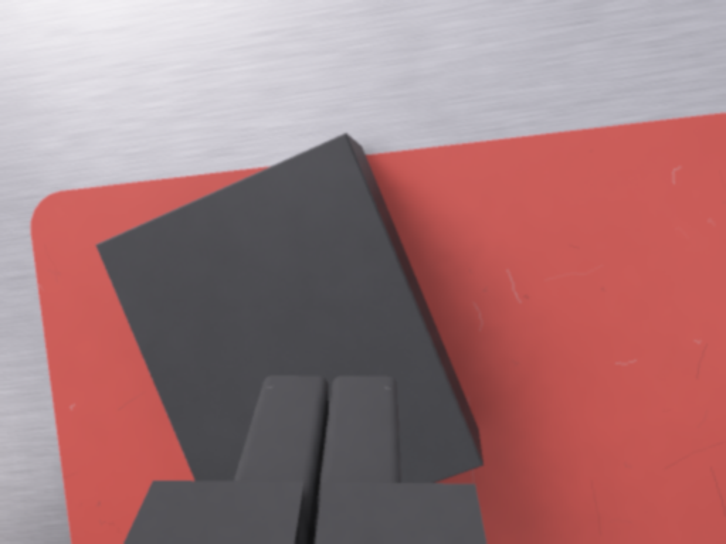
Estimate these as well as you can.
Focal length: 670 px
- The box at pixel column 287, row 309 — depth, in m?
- around 0.25 metres
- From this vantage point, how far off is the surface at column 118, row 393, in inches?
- around 12 inches
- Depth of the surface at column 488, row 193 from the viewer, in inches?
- around 11 inches
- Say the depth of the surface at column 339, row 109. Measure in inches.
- around 11 inches
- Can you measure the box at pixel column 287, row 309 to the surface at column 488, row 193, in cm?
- around 10 centimetres
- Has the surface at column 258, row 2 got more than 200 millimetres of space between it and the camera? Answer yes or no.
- yes
